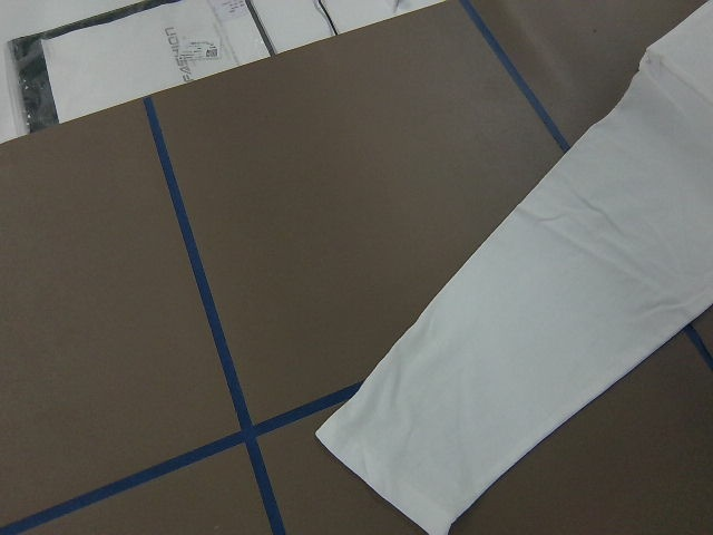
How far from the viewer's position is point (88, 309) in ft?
1.612

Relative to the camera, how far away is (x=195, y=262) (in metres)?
0.508

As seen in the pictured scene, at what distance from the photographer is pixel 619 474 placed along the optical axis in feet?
1.391

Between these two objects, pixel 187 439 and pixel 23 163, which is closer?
pixel 187 439

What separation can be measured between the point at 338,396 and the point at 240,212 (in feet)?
0.694

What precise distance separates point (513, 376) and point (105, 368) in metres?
0.365

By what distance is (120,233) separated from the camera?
52.2cm

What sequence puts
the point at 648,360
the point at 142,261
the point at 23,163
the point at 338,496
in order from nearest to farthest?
the point at 338,496
the point at 648,360
the point at 142,261
the point at 23,163

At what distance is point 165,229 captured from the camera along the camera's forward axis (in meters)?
0.523

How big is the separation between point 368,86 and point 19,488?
515 millimetres

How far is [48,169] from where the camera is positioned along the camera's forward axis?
1.818ft

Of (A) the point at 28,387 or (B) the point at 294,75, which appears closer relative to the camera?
(A) the point at 28,387

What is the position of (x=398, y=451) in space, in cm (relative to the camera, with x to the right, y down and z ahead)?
(3.5, 15.2, 43.5)

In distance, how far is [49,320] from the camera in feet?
1.600

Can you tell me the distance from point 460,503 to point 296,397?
16.1 cm

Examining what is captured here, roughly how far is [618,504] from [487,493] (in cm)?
10.5

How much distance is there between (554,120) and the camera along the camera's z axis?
564mm

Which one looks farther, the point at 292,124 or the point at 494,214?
the point at 292,124

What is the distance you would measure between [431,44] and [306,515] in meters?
0.519

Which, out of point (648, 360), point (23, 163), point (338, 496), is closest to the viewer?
point (338, 496)

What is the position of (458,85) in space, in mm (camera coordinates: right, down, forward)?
(114, -209, 586)

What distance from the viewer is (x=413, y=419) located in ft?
1.460

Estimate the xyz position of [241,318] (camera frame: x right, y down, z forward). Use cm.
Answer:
(-10.8, 4.5, 48.4)
